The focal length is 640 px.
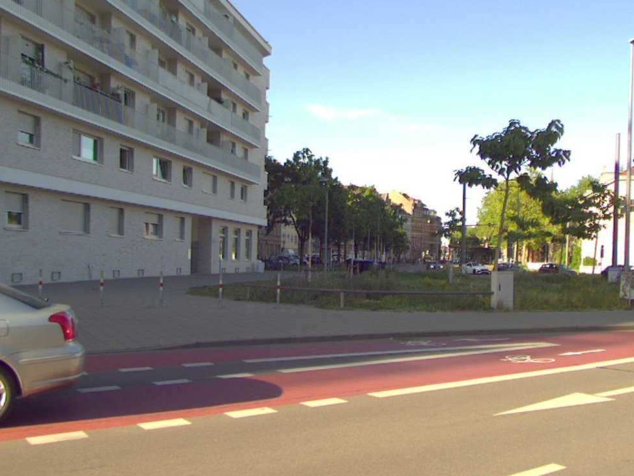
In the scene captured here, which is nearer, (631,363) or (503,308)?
(631,363)

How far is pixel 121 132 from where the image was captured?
30.3m

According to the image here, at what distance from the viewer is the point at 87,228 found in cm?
2921

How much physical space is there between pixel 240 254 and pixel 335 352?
3874cm

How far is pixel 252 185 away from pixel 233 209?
4.81 m

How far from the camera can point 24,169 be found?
2377cm

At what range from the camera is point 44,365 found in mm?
5993

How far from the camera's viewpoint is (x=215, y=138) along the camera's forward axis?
4382cm

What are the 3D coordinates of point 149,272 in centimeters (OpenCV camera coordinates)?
(-929, 183, 3489)

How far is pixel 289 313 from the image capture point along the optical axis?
16296 millimetres

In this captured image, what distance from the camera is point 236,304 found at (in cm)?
1817

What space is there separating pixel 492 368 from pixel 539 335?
17.5 feet

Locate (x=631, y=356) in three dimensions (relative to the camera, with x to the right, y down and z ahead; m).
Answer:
(5.32, 1.95, 11.31)

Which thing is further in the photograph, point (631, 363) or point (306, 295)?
point (306, 295)

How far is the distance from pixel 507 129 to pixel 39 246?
60.3ft

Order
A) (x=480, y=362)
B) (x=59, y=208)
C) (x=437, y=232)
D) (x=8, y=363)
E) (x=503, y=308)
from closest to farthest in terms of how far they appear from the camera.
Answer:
1. (x=8, y=363)
2. (x=480, y=362)
3. (x=503, y=308)
4. (x=59, y=208)
5. (x=437, y=232)

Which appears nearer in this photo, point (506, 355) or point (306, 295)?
point (506, 355)

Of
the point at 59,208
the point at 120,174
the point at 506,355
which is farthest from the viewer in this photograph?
the point at 120,174

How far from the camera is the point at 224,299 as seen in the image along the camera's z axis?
67.6 feet

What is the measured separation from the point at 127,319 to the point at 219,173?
3015 centimetres

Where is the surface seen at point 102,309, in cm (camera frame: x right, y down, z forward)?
(-543, 173, 1580)

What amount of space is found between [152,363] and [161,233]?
27.7 metres

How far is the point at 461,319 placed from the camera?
16357 mm
